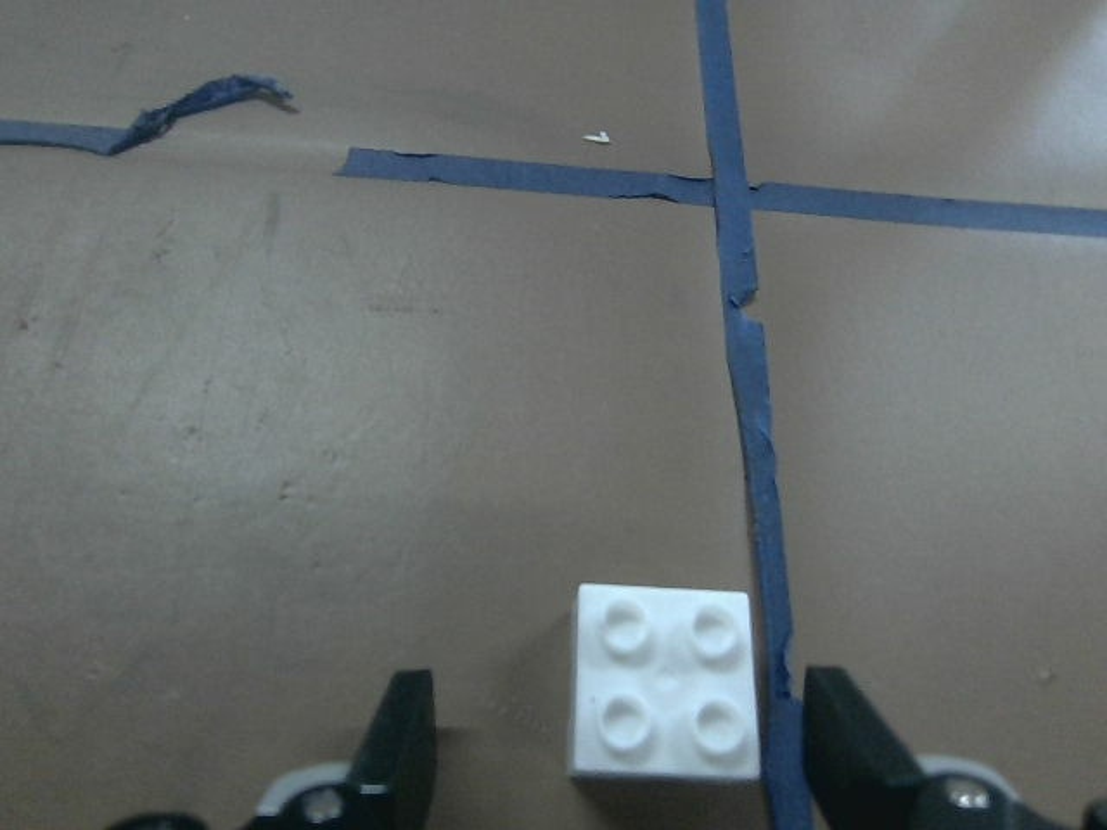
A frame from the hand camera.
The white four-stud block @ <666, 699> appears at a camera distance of 13.9 centimeters.
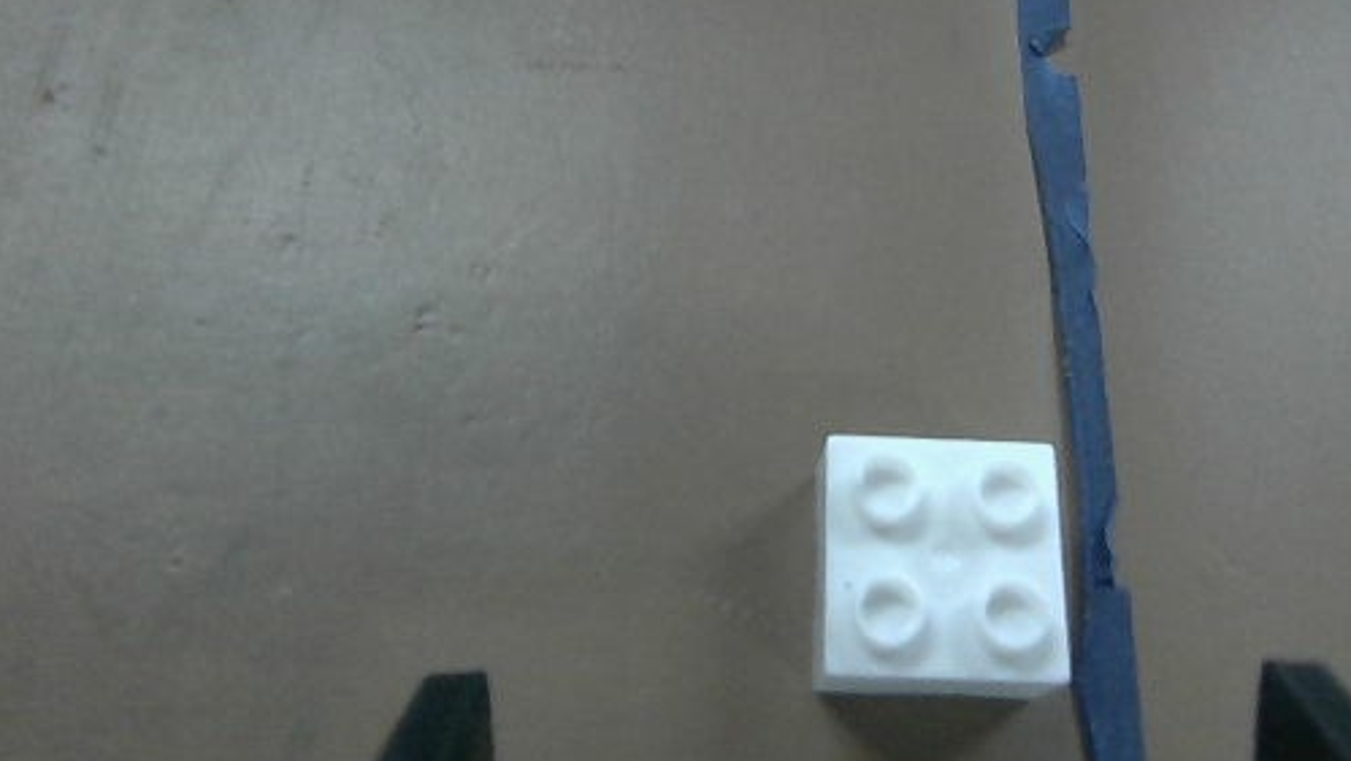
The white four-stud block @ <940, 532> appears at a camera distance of 16.7 centimeters.
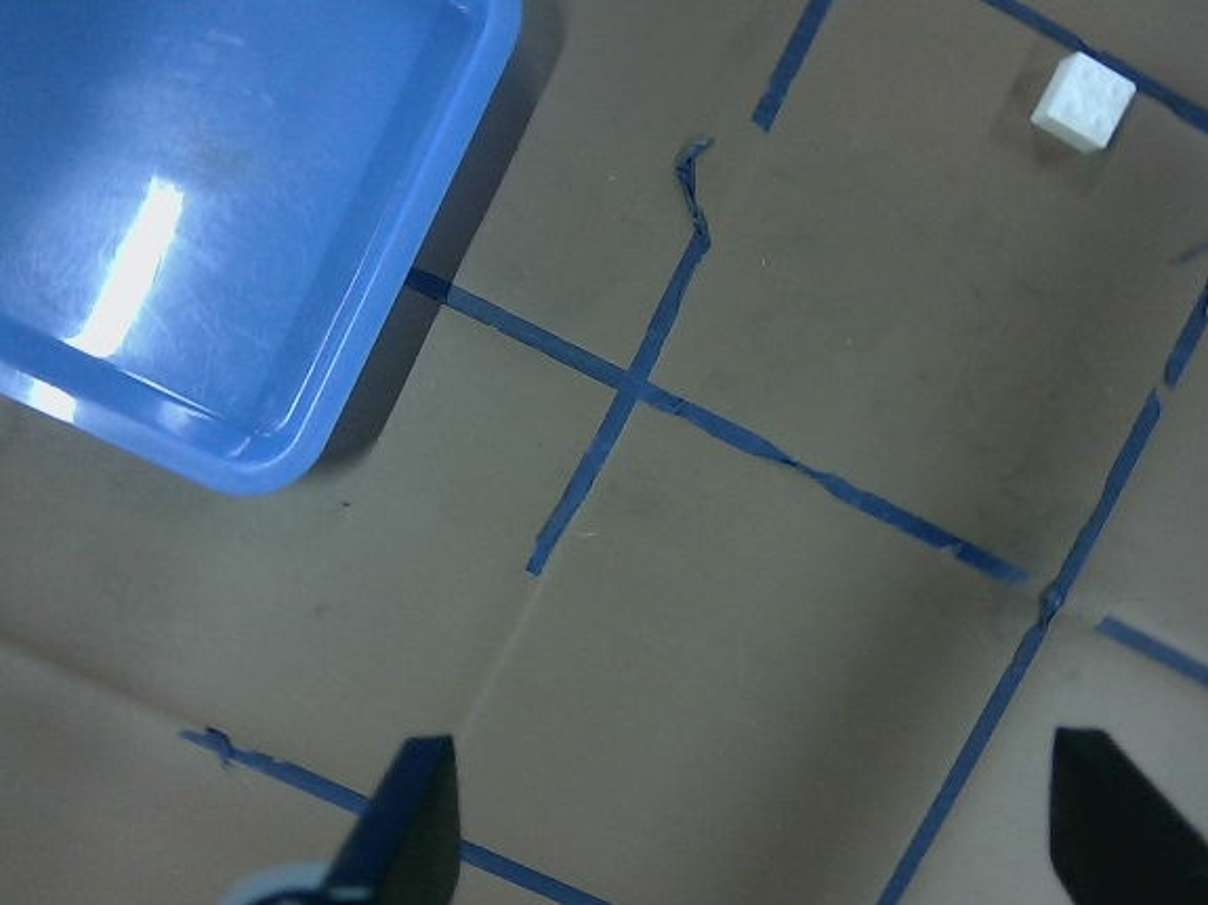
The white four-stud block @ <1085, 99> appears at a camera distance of 44.4 centimeters.
